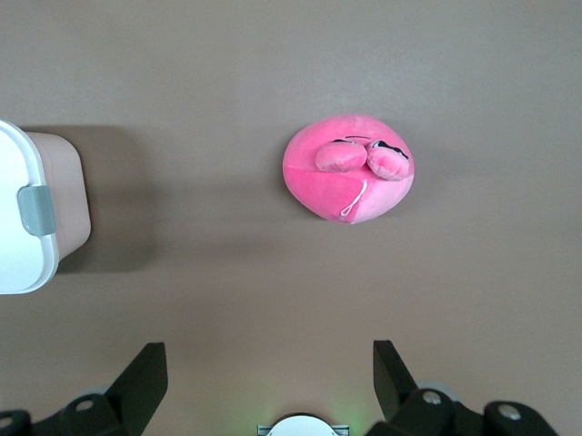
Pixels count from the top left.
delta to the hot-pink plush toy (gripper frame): right by 7.6 centimetres / up by 9.1 centimetres / forward by 24.7 centimetres
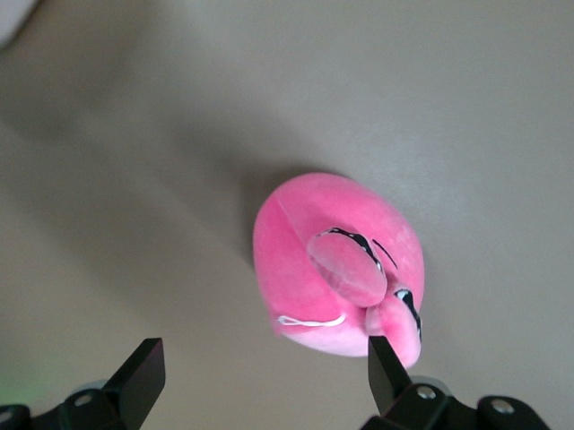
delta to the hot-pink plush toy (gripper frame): right by 4.1 centimetres / up by 3.0 centimetres / forward by 5.4 centimetres
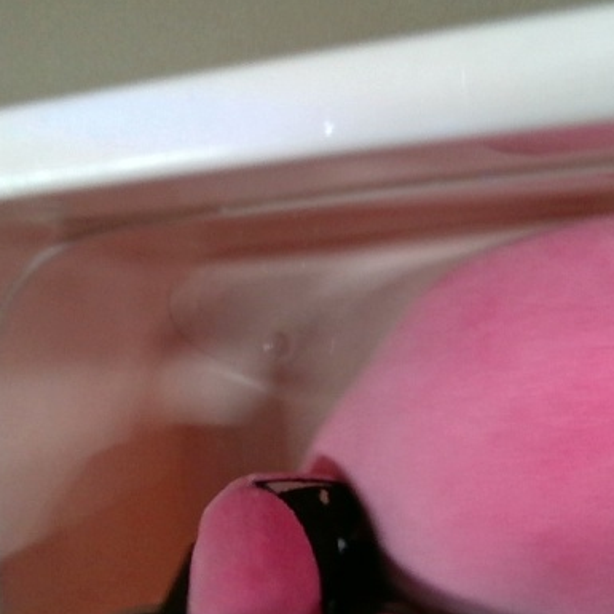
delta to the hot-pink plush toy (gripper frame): right by 5.9 centimetres / up by 4.7 centimetres / back by 4.3 centimetres
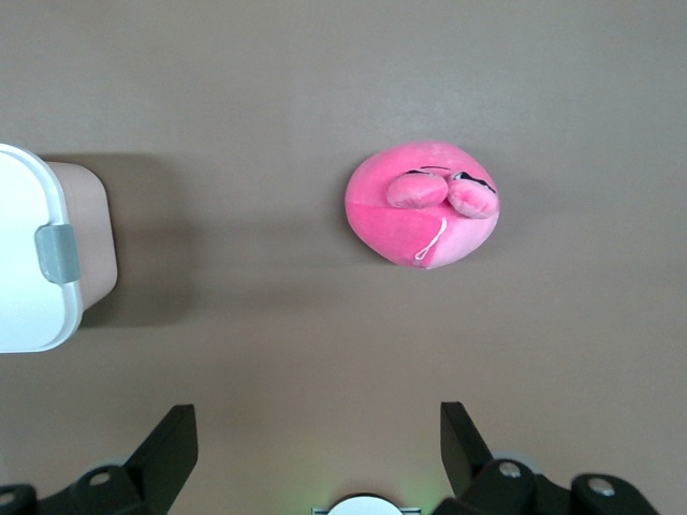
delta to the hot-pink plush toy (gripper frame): right by 8.5 centimetres / up by 8.9 centimetres / forward by 24.4 centimetres
